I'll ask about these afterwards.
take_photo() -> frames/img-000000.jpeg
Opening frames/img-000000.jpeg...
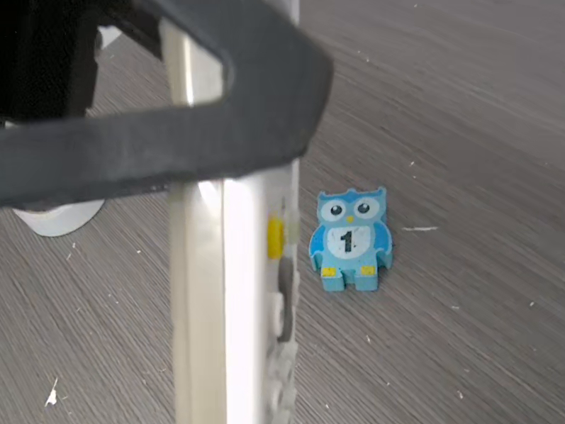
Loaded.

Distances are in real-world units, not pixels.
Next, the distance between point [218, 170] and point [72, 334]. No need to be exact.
Roughly 34cm in a straight line.
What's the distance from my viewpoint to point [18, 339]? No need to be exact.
Roughly 37cm.
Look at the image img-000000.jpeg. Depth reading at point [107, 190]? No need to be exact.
7cm.
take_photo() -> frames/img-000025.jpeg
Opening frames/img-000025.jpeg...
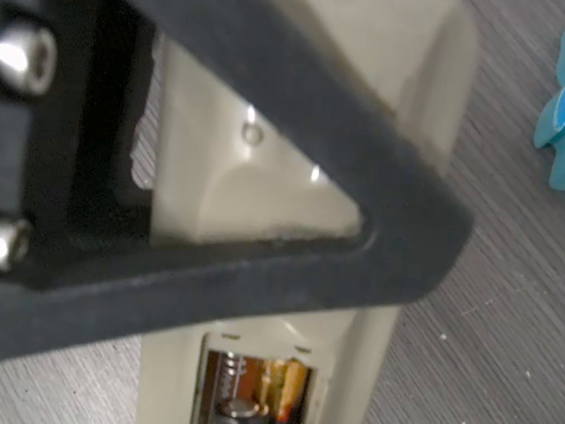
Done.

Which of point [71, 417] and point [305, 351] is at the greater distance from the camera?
The farther one is point [71, 417].
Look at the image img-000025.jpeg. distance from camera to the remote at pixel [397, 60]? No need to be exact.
Somewhere near 8cm.
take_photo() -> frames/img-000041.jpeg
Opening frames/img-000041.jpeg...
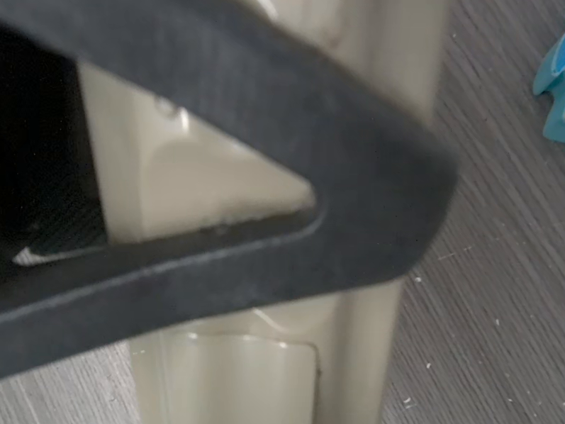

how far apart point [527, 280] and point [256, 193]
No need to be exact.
Roughly 19cm.
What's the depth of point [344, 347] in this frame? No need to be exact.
Point [344, 347] sits about 7cm away.
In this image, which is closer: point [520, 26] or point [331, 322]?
Point [331, 322] is in front.
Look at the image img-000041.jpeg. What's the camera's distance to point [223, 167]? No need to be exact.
Looks like 6cm.
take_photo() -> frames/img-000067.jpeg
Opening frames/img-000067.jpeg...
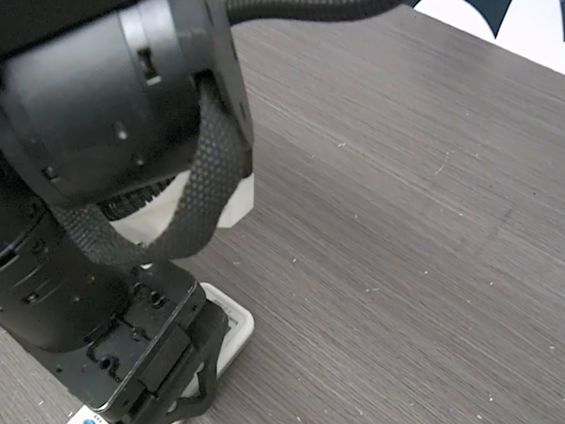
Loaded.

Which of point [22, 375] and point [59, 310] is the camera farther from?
Probably point [22, 375].
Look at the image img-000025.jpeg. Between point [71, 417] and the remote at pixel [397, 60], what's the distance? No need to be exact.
Best guess: 21cm.
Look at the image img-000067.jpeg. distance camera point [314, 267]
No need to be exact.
Approximately 35cm.
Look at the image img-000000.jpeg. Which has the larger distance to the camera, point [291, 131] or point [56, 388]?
Point [56, 388] is farther.
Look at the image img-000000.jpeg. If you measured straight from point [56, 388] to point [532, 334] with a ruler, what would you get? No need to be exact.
Just about 33cm.
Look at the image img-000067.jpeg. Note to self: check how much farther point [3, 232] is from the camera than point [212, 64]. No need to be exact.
3cm, approximately.
